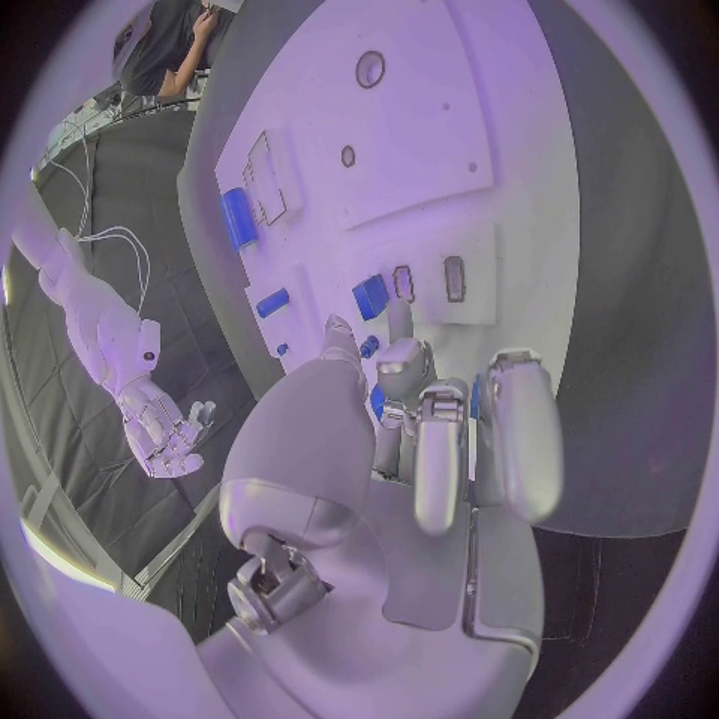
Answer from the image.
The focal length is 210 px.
the small blue block at (369,294) depth value: 137 mm
point-to-point distance the small blue block at (369,294)–the surface at (198,501): 1350 mm
the surface at (264,322) z-depth: 289 mm
farther from camera (the surface at (346,274) vs the surface at (222,255)): The surface at (222,255)
the surface at (198,501) vs the surface at (337,301) nearer camera: The surface at (337,301)
